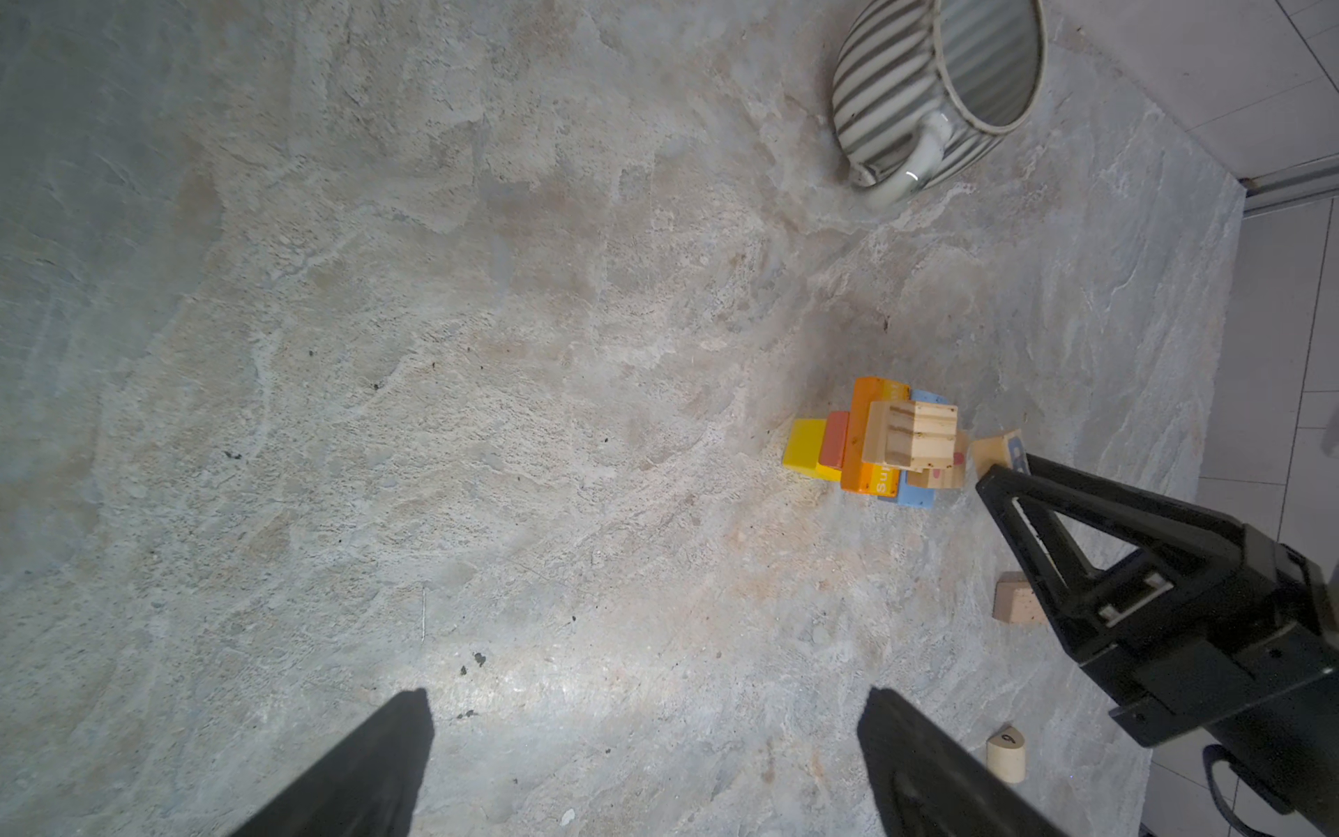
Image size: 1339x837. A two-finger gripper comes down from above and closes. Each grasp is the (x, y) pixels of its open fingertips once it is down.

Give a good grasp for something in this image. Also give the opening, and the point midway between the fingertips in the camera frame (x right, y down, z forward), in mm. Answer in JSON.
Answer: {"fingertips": [[892, 520], [912, 368]], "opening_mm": 79, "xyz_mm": [141, -1, 258]}

